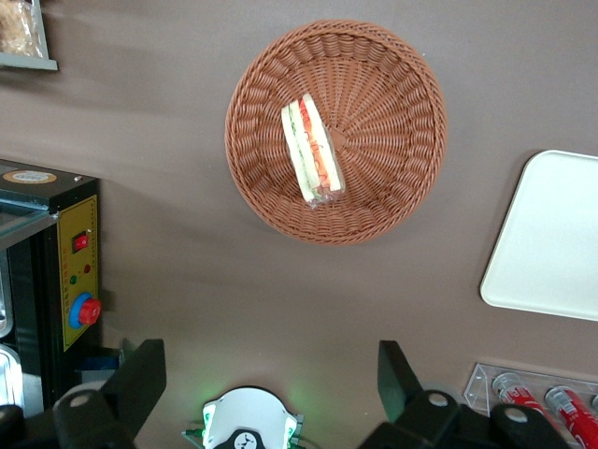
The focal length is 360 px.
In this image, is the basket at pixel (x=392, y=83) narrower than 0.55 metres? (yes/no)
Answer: yes
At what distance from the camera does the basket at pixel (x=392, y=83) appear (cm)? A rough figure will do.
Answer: about 49 centimetres
